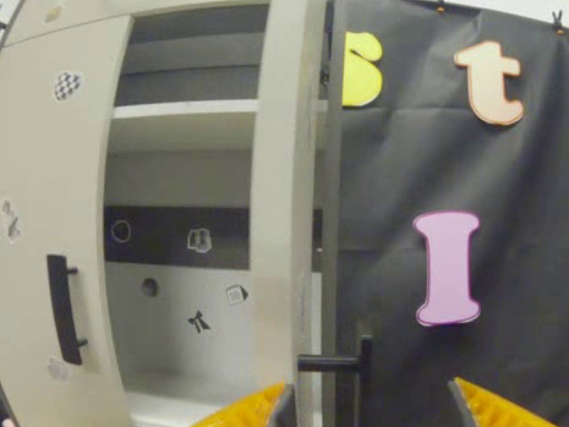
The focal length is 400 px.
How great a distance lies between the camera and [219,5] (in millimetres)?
415

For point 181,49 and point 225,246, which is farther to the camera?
point 225,246

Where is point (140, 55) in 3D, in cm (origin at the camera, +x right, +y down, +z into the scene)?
(-25.6, -29.9, 58.5)

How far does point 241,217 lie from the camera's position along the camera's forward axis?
0.711 m

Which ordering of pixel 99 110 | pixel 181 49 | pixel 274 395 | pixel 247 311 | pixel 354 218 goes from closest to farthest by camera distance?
pixel 274 395 < pixel 99 110 < pixel 181 49 < pixel 247 311 < pixel 354 218

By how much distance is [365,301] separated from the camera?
0.895 m

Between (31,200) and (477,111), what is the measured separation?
958 mm

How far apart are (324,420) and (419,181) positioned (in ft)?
2.190

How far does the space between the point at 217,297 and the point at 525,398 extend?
0.891m

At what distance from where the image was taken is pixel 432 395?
2.858 ft

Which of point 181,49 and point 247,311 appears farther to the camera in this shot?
point 247,311

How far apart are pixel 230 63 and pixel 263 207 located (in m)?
0.589

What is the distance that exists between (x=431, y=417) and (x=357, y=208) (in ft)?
2.202

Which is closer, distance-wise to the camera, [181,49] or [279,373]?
[279,373]

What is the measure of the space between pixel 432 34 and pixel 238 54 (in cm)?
62.6

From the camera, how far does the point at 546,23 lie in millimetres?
855

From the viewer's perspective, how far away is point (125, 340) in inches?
29.15

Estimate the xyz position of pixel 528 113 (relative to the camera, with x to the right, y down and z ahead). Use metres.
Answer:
(0.620, -0.314, 0.856)

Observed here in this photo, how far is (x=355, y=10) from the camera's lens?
94.1 cm

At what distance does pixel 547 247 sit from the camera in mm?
838

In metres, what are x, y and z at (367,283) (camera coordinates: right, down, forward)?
(0.193, 0.186, 0.896)

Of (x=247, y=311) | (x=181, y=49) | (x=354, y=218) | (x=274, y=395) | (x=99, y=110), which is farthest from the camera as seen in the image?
(x=354, y=218)

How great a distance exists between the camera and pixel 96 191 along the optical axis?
415 millimetres
